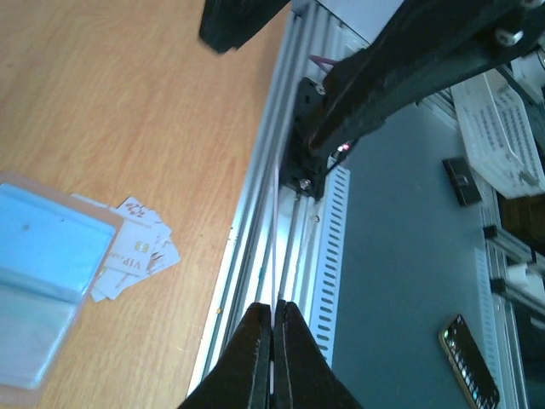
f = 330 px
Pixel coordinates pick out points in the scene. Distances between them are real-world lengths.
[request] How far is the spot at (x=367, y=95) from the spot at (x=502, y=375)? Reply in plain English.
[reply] A string stretched from the spot at (x=367, y=95) to the spot at (x=502, y=375) would measure 688 millimeters.
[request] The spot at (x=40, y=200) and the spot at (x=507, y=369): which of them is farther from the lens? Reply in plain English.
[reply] Out of the spot at (x=40, y=200) and the spot at (x=507, y=369), the one further from the camera is the spot at (x=507, y=369).
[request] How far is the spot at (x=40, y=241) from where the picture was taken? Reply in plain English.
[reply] The distance between the lens and the spot at (x=40, y=241) is 270 millimeters.
